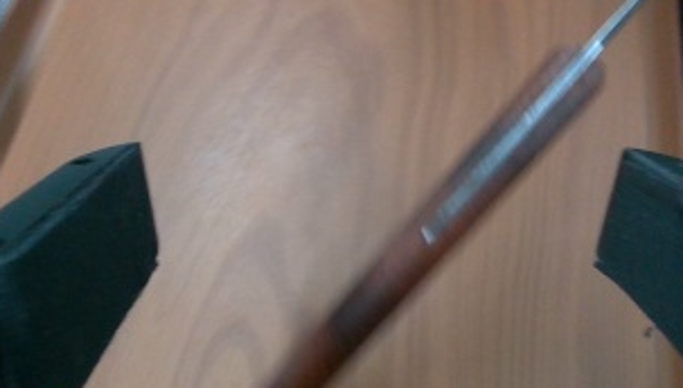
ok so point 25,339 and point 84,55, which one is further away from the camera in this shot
point 84,55
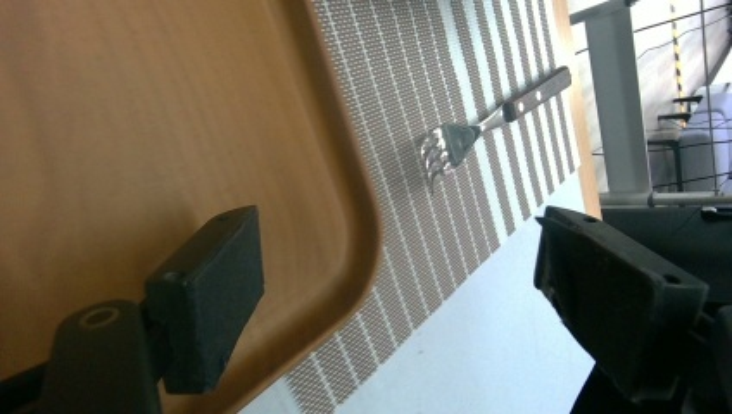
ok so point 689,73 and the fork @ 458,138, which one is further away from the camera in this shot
point 689,73
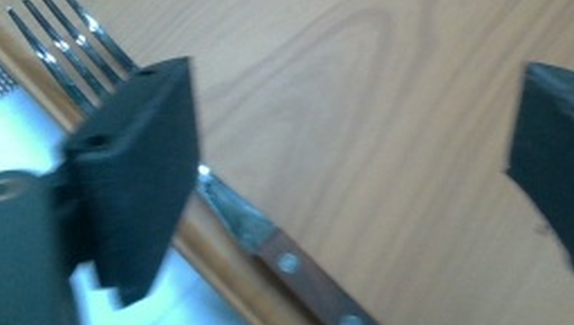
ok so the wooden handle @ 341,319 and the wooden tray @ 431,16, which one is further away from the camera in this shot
the wooden tray
